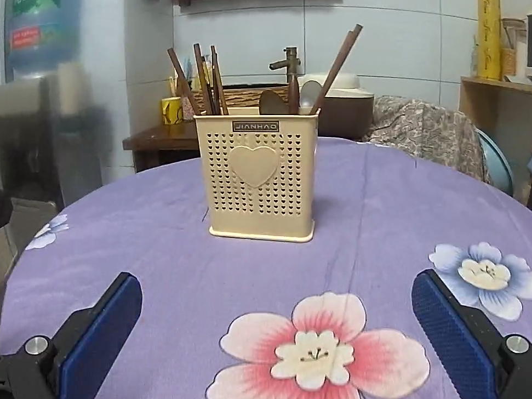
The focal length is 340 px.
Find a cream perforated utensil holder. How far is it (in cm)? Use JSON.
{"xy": [259, 161], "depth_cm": 37.3}
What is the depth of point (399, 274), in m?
0.327
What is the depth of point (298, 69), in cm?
134.7
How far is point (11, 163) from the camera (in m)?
0.920
